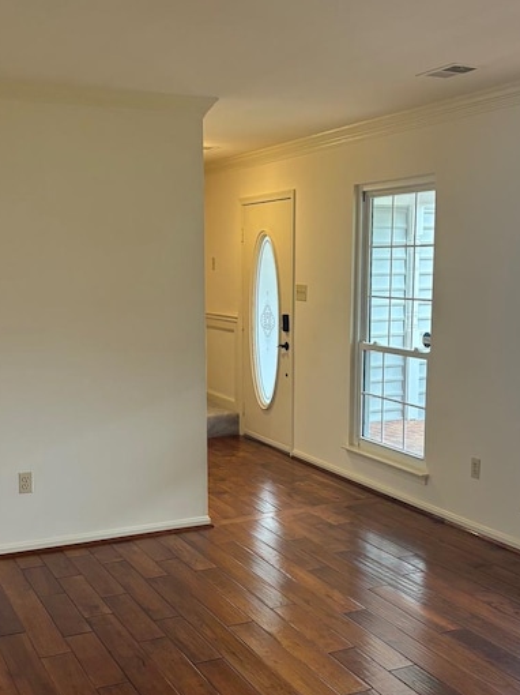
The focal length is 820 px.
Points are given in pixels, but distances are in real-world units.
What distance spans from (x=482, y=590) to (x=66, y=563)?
2067 millimetres

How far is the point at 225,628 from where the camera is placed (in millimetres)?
3397

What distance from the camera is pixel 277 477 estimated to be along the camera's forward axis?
587cm

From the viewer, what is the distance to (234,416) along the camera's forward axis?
7310 mm

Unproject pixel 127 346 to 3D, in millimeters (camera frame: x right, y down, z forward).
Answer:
(-721, -1, 4485)

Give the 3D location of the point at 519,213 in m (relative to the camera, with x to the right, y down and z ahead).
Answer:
(1.34, -0.69, 4.24)

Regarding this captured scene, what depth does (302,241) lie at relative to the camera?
6.22m

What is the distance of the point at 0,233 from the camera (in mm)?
4161

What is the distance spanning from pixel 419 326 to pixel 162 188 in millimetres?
1791

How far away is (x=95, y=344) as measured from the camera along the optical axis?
14.5 ft

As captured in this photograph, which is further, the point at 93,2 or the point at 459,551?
the point at 459,551

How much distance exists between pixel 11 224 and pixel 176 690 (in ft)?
8.00

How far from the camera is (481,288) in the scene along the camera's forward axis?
4.50 m

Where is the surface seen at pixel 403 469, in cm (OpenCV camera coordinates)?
(91, 78, 517)

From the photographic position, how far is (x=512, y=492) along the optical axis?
4341mm

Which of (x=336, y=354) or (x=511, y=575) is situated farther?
(x=336, y=354)

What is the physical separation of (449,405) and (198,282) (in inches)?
63.9

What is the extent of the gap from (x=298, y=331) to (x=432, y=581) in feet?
9.18

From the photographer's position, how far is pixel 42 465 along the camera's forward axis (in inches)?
171

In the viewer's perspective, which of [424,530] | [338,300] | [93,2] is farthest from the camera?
[338,300]

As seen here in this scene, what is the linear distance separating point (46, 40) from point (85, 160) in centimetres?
98

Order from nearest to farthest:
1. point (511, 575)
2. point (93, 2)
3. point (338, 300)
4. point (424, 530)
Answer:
point (93, 2), point (511, 575), point (424, 530), point (338, 300)
